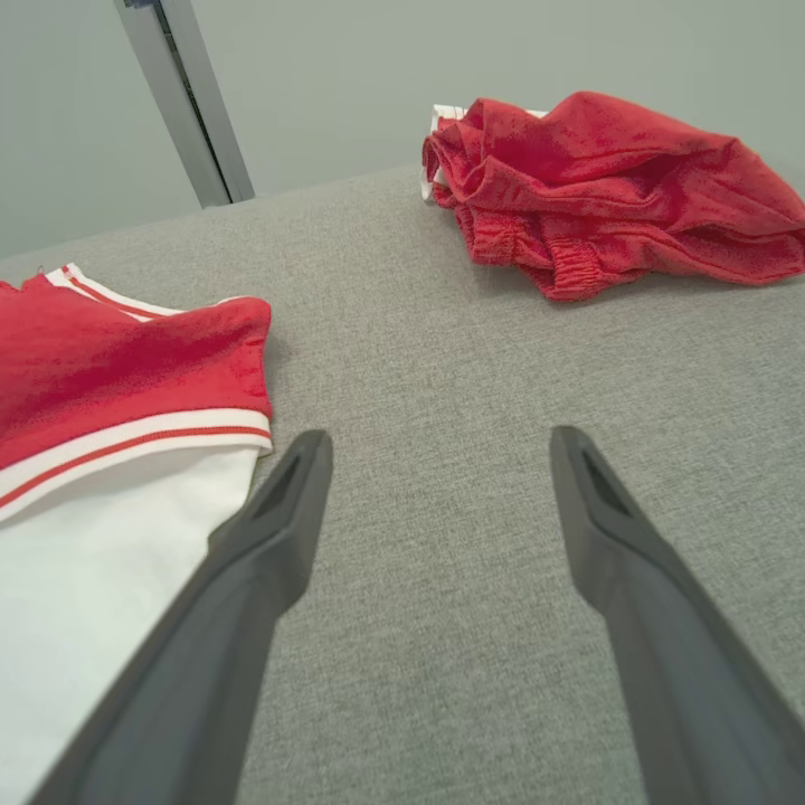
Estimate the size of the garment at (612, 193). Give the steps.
Actual size ≈ 15.9 cm
Edge pixels: (441, 205), (783, 182)
Size in pixels = √((783 - 441)² + (205 - 182)²) = 343 px
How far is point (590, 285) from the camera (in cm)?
24.0
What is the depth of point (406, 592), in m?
0.167
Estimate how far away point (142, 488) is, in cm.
19.4
